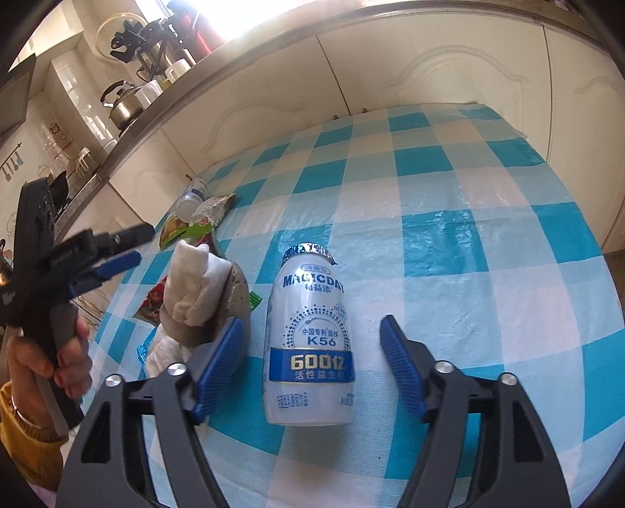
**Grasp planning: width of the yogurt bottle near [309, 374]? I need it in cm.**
Approximately 3.4 cm.

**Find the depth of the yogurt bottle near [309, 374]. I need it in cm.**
Approximately 7.9 cm.

